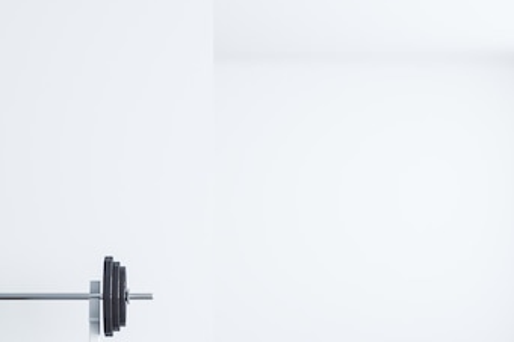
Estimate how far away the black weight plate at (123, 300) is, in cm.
425.4
